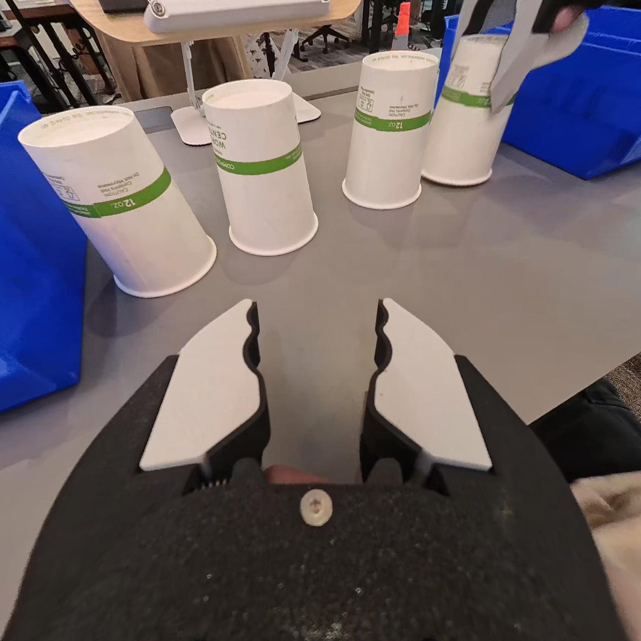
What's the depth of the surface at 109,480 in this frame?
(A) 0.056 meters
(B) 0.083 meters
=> A
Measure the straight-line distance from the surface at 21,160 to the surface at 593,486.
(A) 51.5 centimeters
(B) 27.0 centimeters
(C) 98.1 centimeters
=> A
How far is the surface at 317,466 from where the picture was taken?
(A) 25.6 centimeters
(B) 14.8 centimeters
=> B
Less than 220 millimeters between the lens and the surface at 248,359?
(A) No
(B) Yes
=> B
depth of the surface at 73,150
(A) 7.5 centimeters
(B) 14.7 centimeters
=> B
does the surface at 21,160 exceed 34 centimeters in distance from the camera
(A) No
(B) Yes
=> A
